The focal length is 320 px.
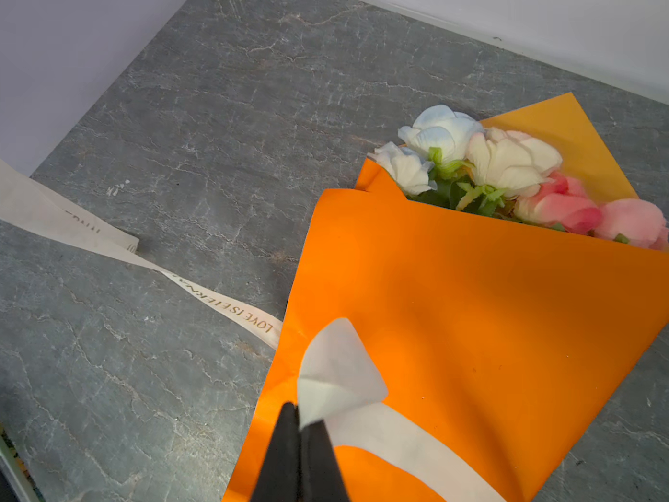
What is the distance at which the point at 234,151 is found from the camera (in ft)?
1.379

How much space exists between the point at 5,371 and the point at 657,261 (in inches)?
26.85

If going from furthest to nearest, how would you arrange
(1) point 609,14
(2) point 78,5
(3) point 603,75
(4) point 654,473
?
(2) point 78,5 > (3) point 603,75 > (1) point 609,14 > (4) point 654,473

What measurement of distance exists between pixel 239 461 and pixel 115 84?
552 mm

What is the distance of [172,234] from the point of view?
394 millimetres

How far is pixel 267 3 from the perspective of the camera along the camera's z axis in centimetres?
49.7

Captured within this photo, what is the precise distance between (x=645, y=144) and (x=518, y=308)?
0.232m

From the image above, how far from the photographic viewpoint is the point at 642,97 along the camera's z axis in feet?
1.265

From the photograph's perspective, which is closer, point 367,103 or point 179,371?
point 179,371

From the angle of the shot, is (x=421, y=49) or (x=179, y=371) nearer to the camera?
(x=179, y=371)

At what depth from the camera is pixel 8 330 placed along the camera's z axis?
37.8 cm

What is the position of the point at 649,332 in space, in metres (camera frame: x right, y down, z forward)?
(0.241, 0.058, 0.284)

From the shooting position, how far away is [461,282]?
30.6 cm

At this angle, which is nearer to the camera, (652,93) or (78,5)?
(652,93)

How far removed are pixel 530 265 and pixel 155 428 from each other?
393 millimetres

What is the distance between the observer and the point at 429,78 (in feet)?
1.381

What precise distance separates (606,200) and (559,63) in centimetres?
16.9

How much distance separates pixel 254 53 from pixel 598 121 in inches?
17.36

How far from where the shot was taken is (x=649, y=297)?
0.290 m

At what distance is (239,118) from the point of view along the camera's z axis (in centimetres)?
43.6

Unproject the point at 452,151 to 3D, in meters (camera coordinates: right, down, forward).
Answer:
(0.115, -0.094, 0.335)

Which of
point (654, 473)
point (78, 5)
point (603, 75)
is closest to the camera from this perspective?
point (654, 473)

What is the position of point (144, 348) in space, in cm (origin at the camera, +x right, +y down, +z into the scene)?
(-22.0, 10.6, 35.5)
